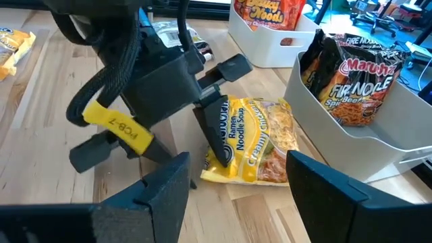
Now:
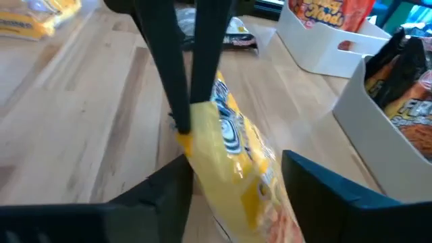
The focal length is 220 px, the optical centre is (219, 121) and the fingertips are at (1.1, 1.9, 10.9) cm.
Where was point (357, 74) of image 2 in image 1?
[295, 69]
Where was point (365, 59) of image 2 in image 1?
[299, 56]
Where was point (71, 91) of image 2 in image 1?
[50, 126]
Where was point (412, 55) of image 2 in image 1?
[330, 51]
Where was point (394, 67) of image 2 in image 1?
[320, 61]
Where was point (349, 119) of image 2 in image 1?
[295, 106]
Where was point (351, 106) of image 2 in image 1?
[295, 96]
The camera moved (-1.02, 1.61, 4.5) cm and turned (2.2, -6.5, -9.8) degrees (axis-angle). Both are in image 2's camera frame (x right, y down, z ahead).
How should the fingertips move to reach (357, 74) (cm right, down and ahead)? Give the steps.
In image 1: (295, 69)
Lens distortion: small
Corrected for the turn = (295, 69) rotated by (-2.2, 6.5, 9.8) degrees = (331, 92)
Disparity in x = 331 − 357 = -26 px
Pixels from centre = 331 − 219 = 112 px
Depth = (focal length × move right − pixels from centre × move ahead) / disparity = (220 × (-1.02) − 112 × 4.5) / (-26) = (-224.4 − 504) / (-26) = -728.4 / (-26) = 28.0 cm
Right of the camera ≈ 17.7 cm
Down from the camera ≈ -6.1 cm
From the fingertips = (right, down, depth) − fingertips = (17.7, -6.1, 28.0) − (1.1, 1.9, 10.9) = (16.6, -8.0, 17.1) cm
If I closed now, would that point be between the fingertips? no
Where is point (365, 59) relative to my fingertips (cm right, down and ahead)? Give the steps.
In image 1: (299, 56)
Lens distortion: small
Corrected for the turn = (299, 56) rotated by (-2.2, 6.5, 9.8) degrees = (337, 79)
Disparity in x = 337 − 365 = -28 px
Pixels from centre = 337 − 219 = 118 px
Depth = (focal length × move right − pixels from centre × move ahead) / disparity = (220 × (-1.02) − 118 × 4.5) / (-28) = (-224.4 − 531) / (-28) = -755.4 / (-28) = 27.0 cm
Right of the camera ≈ 18.1 cm
Down from the camera ≈ -7.8 cm
From the fingertips = (right, down, depth) − fingertips = (18.1, -7.8, 27.0) − (1.1, 1.9, 10.9) = (17.0, -9.7, 16.1) cm
If I closed now, would that point be between the fingertips? no
